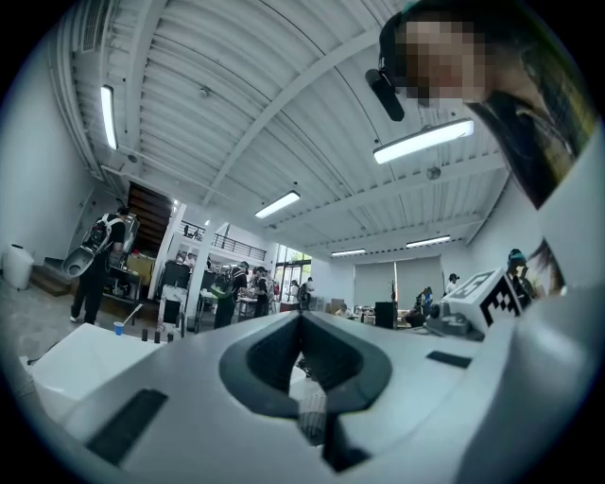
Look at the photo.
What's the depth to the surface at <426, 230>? Roughly 281.0 cm
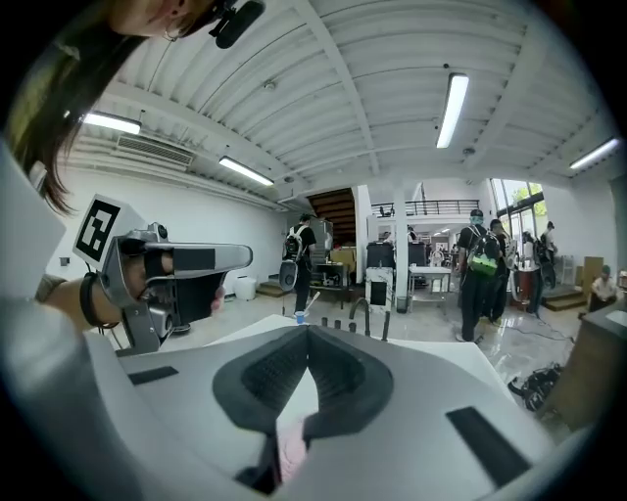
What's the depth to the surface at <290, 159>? Roughly 244.0 cm
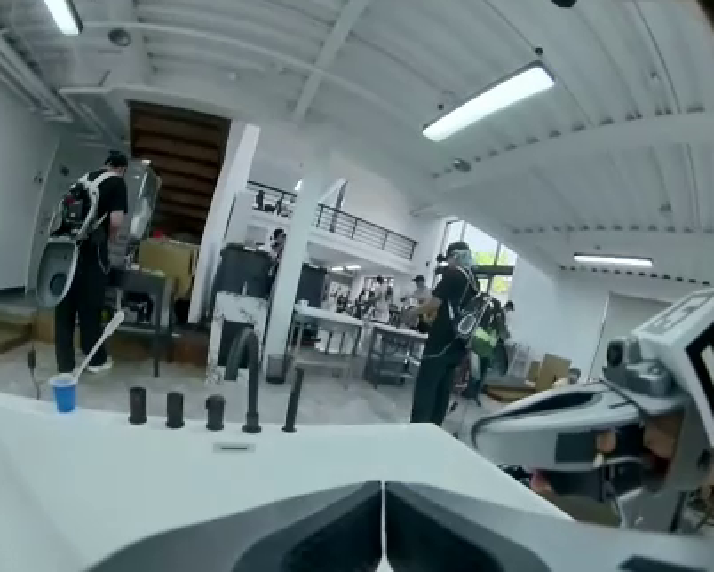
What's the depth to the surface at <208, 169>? Roughly 321.1 cm
